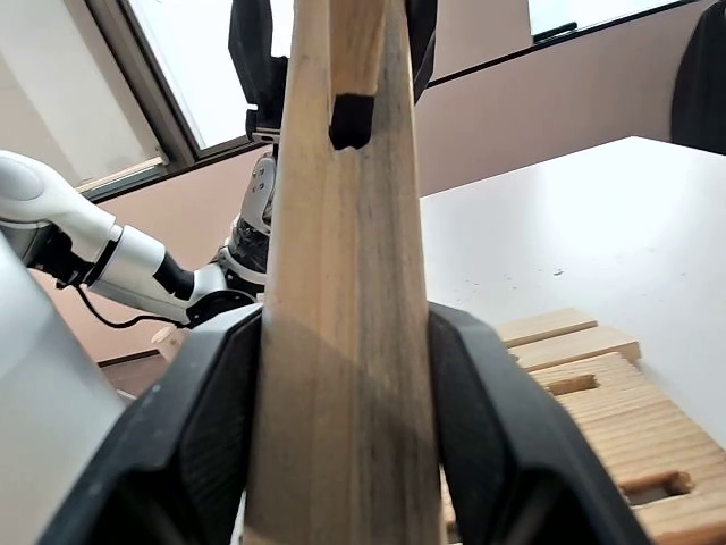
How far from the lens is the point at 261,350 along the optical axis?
0.280ft

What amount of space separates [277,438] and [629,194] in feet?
2.250

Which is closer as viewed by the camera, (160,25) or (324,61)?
(324,61)

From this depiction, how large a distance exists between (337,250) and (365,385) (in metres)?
0.036

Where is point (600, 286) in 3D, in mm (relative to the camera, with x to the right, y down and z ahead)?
(284, -7, 397)

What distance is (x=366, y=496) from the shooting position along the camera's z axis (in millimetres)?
73

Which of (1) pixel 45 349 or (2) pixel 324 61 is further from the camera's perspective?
(1) pixel 45 349

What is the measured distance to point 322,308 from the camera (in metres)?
0.086

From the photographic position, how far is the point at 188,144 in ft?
4.990

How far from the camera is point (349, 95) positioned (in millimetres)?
96

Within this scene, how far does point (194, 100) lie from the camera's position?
4.857 feet

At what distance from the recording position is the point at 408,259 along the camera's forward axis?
9.3 centimetres

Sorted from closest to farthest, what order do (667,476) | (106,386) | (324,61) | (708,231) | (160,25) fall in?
(324,61), (667,476), (106,386), (708,231), (160,25)

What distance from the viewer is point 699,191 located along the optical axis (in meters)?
0.497

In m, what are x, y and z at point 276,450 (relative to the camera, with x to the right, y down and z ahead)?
(-0.017, 0.034, 0.076)

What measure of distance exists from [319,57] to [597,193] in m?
0.646

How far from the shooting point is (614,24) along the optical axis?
116.8 cm

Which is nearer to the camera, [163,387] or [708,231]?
[163,387]

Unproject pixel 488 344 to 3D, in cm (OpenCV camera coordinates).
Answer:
(2.8, 1.1, 7.1)

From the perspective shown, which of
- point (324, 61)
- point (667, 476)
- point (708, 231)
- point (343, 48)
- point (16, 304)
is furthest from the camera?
point (708, 231)

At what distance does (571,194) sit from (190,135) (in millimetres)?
1504

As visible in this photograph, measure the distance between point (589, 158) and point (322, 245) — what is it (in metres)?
0.862

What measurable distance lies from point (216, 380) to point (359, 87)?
0.084 meters
